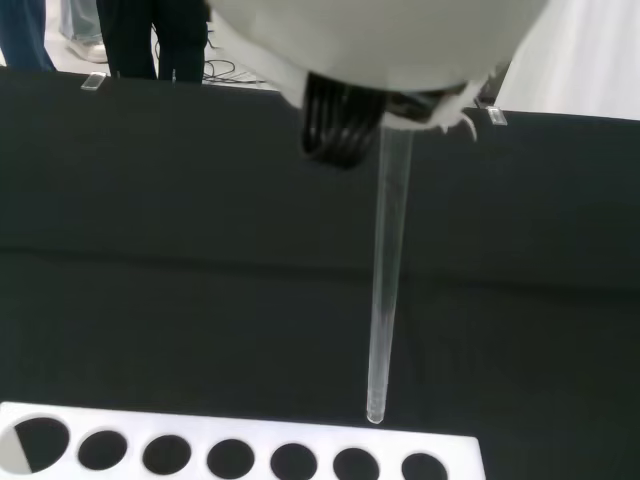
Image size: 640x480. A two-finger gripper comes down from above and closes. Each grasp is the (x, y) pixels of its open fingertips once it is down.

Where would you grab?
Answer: [[369, 183], [438, 220]]

